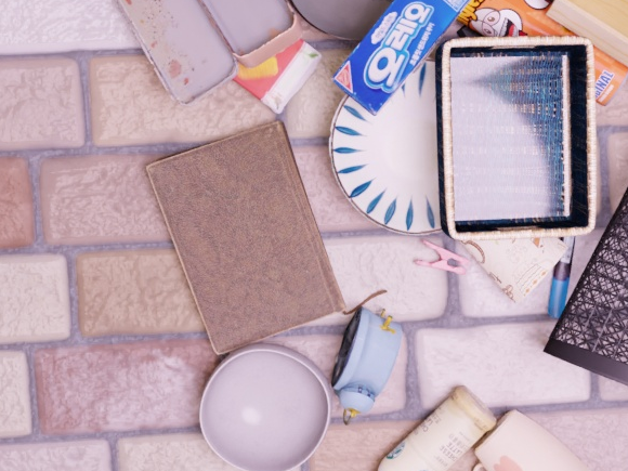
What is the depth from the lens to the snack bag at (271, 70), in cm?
101.7
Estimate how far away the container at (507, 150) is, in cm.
95.2
